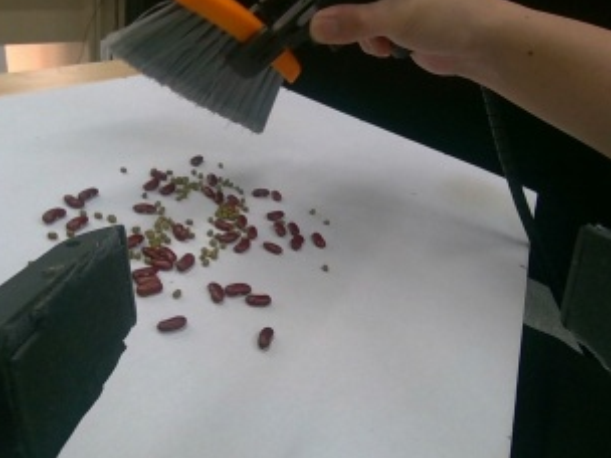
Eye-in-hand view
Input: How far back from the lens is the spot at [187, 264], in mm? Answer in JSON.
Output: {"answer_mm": 280}
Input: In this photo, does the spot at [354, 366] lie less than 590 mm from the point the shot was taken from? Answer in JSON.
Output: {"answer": true}
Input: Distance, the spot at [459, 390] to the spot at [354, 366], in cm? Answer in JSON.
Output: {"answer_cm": 6.4}
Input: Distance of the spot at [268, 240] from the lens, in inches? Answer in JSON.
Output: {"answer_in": 13.0}
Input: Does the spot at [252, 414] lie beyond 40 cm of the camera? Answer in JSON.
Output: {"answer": false}
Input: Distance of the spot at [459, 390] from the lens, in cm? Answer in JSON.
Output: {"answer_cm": 25.4}
